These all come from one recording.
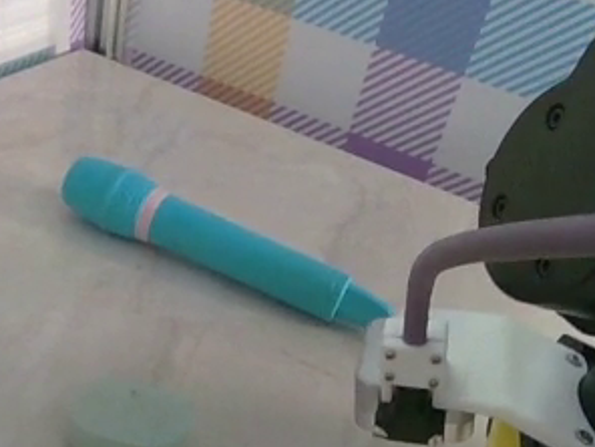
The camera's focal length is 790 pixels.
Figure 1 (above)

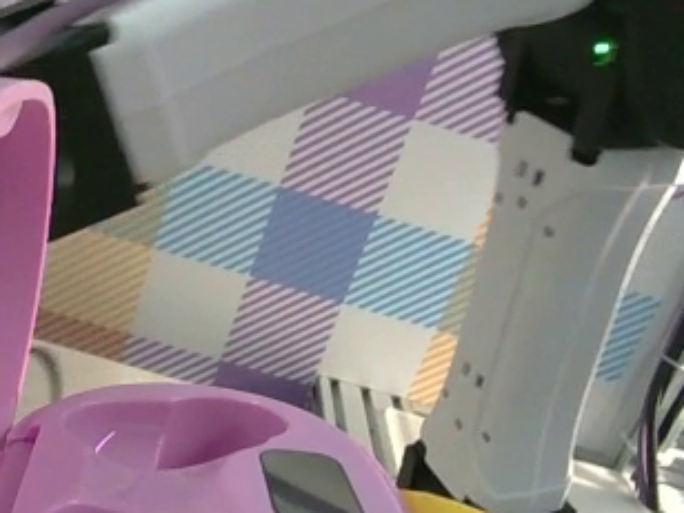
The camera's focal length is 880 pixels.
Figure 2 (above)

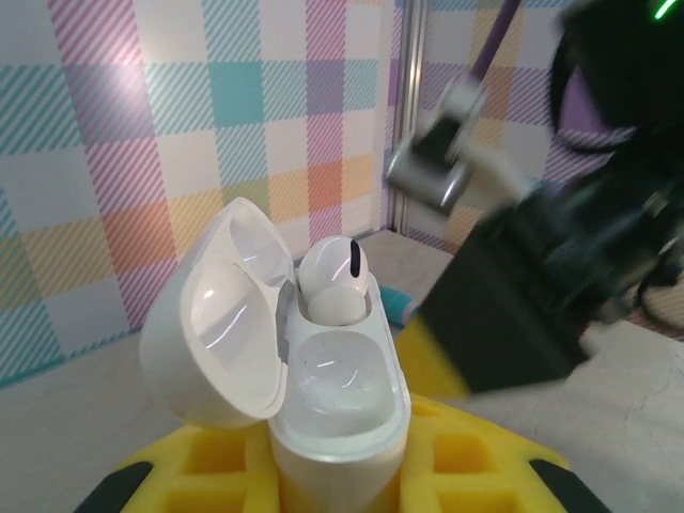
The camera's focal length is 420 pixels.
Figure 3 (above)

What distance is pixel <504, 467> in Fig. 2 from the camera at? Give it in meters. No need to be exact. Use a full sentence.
From where the picture was taken, pixel <504, 467> in Fig. 2 is about 0.43 m away.

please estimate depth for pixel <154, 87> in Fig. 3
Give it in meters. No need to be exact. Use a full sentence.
Pixel <154, 87> in Fig. 3 has a depth from the camera of 0.53 m.

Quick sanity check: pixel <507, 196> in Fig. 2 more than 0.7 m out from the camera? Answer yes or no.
No.

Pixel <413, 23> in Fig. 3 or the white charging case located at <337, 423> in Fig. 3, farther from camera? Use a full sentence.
Seen from the camera, of pixel <413, 23> in Fig. 3 and the white charging case located at <337, 423> in Fig. 3 the further one is pixel <413, 23> in Fig. 3.

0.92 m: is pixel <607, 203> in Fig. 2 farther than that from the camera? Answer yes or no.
No.

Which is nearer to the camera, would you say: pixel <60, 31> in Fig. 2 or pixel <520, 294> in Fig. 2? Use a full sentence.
Out of pixel <60, 31> in Fig. 2 and pixel <520, 294> in Fig. 2, closest to the camera is pixel <60, 31> in Fig. 2.

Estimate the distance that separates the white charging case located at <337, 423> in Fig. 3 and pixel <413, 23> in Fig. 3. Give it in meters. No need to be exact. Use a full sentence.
The vector from the white charging case located at <337, 423> in Fig. 3 to pixel <413, 23> in Fig. 3 has a length of 0.88 m.

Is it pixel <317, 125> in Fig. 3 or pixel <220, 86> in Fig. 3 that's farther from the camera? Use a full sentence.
Between pixel <317, 125> in Fig. 3 and pixel <220, 86> in Fig. 3, the greater distance from the camera belongs to pixel <317, 125> in Fig. 3.

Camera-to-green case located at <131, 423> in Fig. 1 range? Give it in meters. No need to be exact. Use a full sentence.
From where the picture was taken, the green case located at <131, 423> in Fig. 1 is about 0.36 m away.

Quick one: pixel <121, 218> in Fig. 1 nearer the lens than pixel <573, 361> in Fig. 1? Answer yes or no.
No.

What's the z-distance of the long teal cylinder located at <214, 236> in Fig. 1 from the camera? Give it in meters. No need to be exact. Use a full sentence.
The z-distance from the camera to the long teal cylinder located at <214, 236> in Fig. 1 is 0.51 m.

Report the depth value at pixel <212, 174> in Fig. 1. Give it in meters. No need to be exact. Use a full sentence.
Pixel <212, 174> in Fig. 1 appears at a camera distance of 0.64 m.

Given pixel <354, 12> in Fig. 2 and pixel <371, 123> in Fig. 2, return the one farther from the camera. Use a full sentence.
Given pixel <354, 12> in Fig. 2 and pixel <371, 123> in Fig. 2, the farther one from the lens is pixel <371, 123> in Fig. 2.

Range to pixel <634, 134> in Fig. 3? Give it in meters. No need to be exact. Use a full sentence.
The camera depth at pixel <634, 134> in Fig. 3 is 0.19 m.

